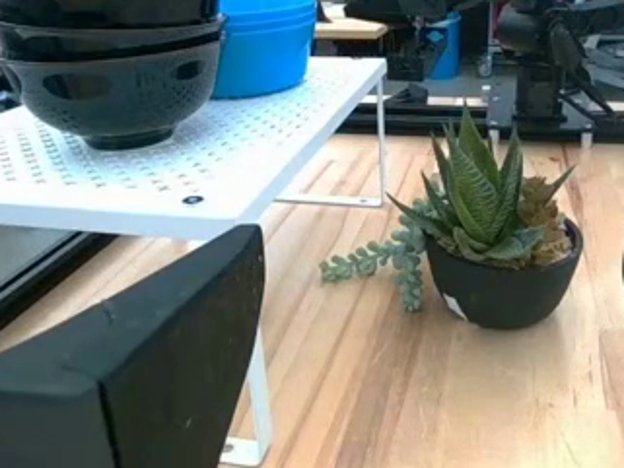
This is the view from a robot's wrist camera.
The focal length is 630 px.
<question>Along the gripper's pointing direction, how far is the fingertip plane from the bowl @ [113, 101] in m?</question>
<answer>around 0.197 m</answer>
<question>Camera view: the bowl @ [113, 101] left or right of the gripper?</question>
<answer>left</answer>
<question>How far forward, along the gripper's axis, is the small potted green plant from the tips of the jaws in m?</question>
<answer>around 0.240 m</answer>
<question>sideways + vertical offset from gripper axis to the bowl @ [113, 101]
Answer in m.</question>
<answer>0.147 m left, then 0.027 m down</answer>
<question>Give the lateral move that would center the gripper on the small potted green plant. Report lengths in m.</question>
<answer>0.052 m right</answer>
